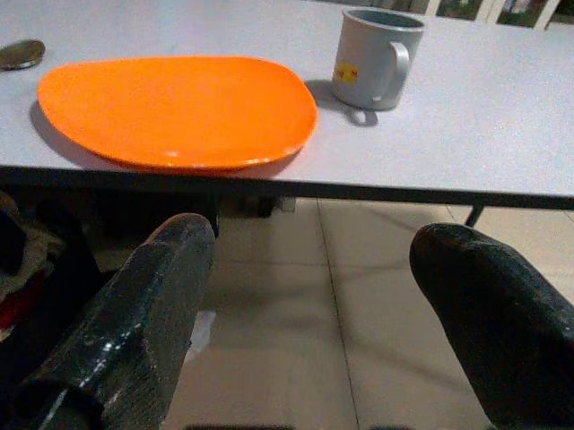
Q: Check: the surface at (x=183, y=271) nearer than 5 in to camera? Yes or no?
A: Yes
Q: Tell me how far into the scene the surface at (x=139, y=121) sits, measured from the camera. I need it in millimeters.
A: 294 mm
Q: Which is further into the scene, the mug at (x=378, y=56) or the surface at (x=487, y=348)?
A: The mug at (x=378, y=56)
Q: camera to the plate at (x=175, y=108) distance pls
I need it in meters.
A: 0.319 m
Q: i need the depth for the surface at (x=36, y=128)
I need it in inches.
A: 10.9 in
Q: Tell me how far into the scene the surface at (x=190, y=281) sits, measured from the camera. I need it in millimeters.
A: 79 mm
